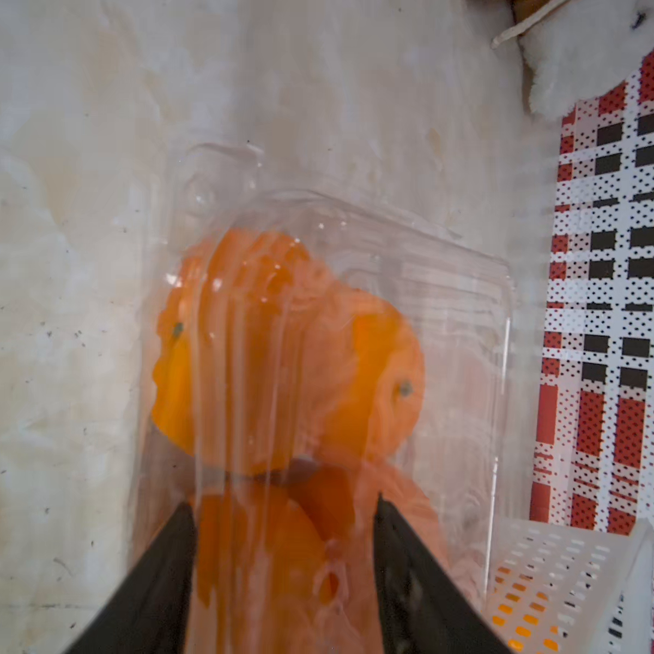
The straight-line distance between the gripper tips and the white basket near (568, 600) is 0.229 m.
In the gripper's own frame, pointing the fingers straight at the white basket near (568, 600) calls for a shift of 0.169 m right and 0.142 m down.
